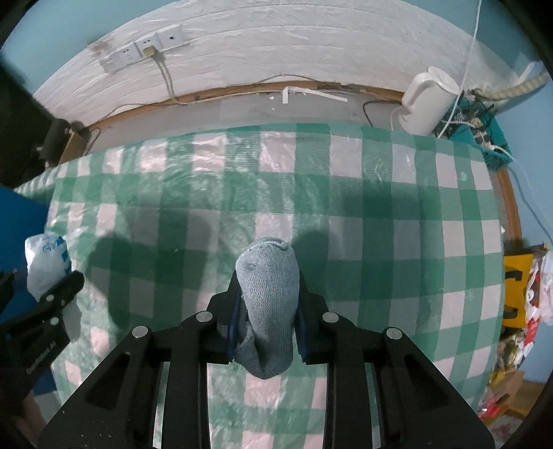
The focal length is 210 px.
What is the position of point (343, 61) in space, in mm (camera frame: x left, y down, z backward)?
(-251, -534, -518)

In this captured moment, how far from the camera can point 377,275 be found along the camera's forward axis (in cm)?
16.0

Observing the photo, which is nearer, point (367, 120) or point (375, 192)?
point (375, 192)

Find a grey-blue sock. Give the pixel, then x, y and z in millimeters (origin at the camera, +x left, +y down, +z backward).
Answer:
(268, 290), at (0, 26, -81)

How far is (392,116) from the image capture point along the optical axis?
61.1cm

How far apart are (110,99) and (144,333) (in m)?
0.986

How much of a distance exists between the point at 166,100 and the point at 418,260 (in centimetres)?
91.6

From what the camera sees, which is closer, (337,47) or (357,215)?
(357,215)

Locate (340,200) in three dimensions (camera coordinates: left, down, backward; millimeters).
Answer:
(-62, -19, -172)

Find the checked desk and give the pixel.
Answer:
(346, 193)

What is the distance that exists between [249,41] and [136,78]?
43.6 cm

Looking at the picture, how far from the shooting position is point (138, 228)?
0.593ft

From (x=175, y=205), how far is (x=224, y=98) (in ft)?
2.199

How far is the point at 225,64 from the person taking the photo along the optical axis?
1.806 ft

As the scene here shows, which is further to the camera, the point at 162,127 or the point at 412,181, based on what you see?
the point at 162,127

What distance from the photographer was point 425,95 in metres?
0.416

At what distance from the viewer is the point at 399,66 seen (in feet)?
1.562

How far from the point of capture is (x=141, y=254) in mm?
177

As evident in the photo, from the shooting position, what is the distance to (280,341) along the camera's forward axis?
7.9 cm
